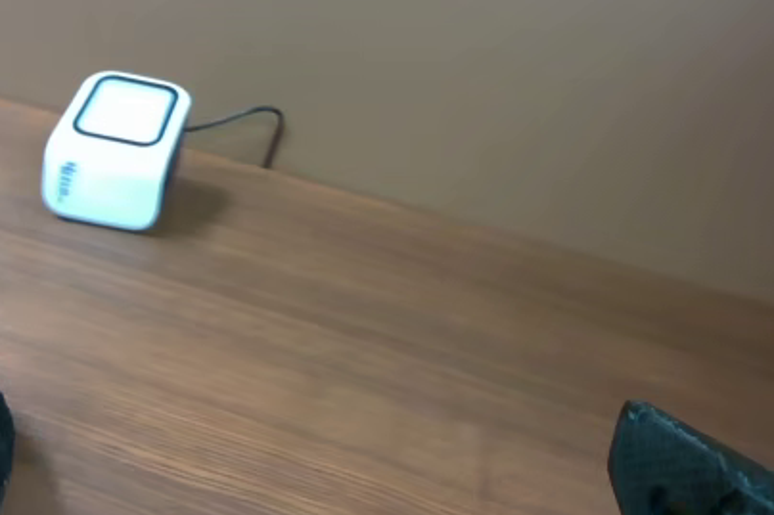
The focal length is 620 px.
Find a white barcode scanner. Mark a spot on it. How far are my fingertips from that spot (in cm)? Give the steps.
Where the fingertips would meet: pixel (311, 429), depth ≈ 9.5 cm
White barcode scanner: pixel (115, 138), depth ≈ 47.2 cm
Ahead = object depth - fingertip depth = 47.2 - 9.5 = 37.7 cm
Right of the fingertips ≈ -14.9 cm
Down from the fingertips ≈ -8.2 cm
Total distance = √(ahead² + right² + down²) = √(37.7² + (-14.9)² + (-8.2)²) = 41.4 cm
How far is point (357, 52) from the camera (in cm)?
57.2
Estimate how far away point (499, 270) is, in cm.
54.0
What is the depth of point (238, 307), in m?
0.421
